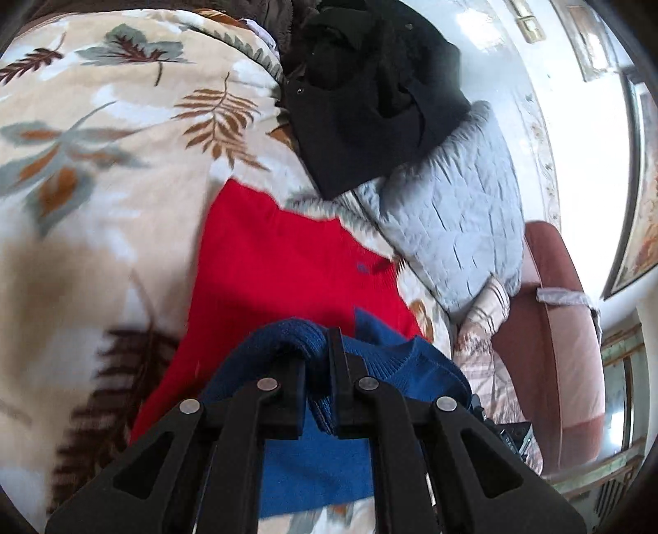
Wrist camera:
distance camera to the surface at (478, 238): 47.9 centimetres.
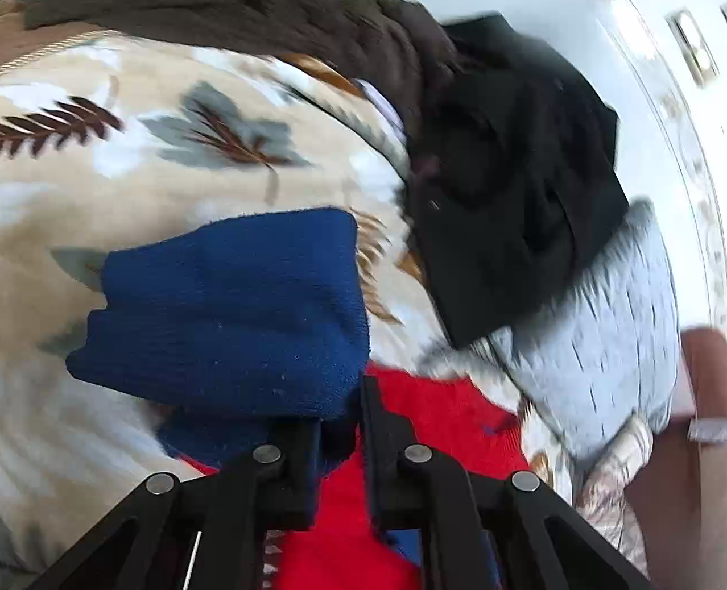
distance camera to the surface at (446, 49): 39.8 centimetres.
